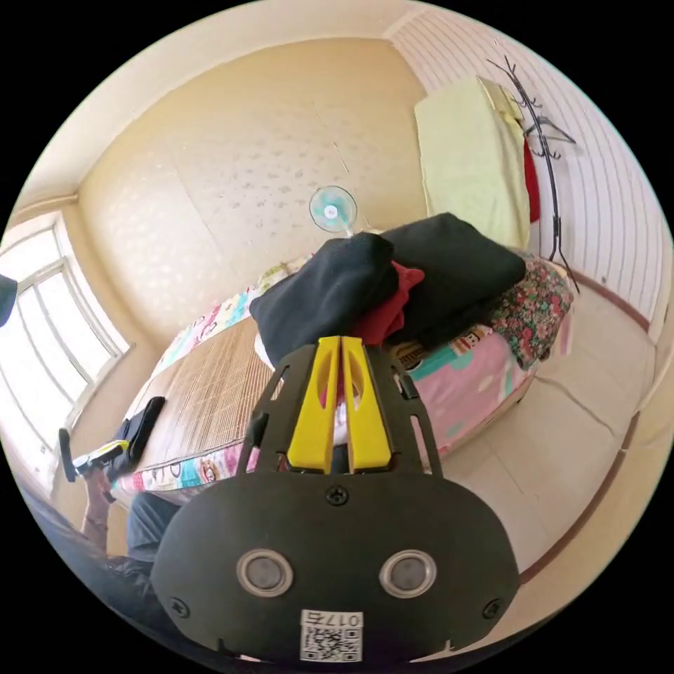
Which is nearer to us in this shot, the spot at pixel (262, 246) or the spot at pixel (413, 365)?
The spot at pixel (413, 365).
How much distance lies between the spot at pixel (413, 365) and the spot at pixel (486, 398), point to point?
215 mm.
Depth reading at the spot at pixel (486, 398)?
390 mm.
